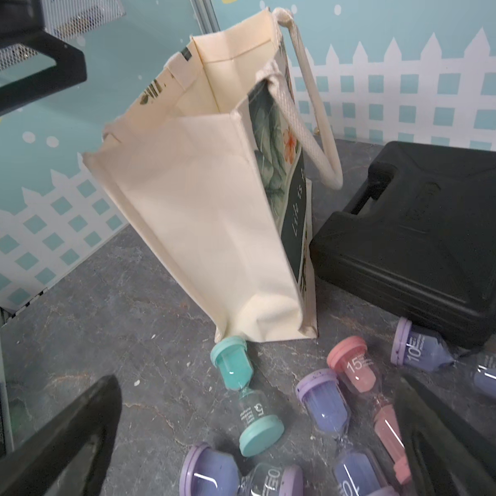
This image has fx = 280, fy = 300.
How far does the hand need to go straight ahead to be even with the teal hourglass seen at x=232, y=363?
15.3 centimetres

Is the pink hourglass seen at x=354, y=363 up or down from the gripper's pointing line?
Down

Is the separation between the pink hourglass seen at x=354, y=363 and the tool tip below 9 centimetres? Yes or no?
No

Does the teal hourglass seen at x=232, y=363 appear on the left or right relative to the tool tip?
Left

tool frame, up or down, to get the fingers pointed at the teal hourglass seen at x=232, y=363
Down

